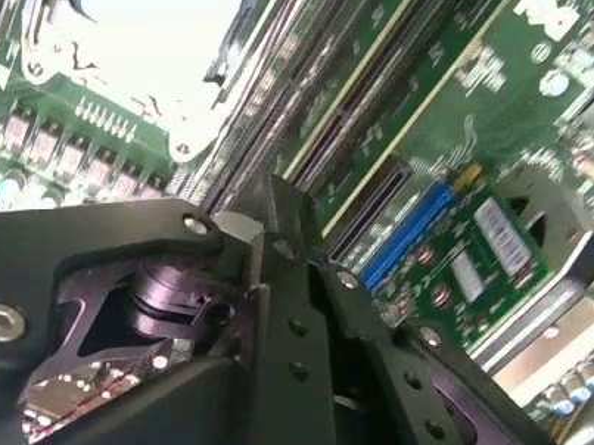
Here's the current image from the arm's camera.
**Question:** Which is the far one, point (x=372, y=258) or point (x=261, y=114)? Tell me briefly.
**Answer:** In this photo, of point (x=372, y=258) and point (x=261, y=114), the more distant one is point (x=372, y=258).

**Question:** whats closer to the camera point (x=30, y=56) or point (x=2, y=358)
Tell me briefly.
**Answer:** From the camera's viewpoint, the closer of point (x=30, y=56) and point (x=2, y=358) is point (x=2, y=358).

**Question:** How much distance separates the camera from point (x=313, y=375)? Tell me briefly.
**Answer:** The depth of point (x=313, y=375) is 0.086 m.

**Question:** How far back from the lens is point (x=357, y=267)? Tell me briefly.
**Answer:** The distance from the camera to point (x=357, y=267) is 0.233 m.

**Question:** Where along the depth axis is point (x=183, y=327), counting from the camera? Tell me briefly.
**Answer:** The camera sees point (x=183, y=327) at a depth of 0.110 m.

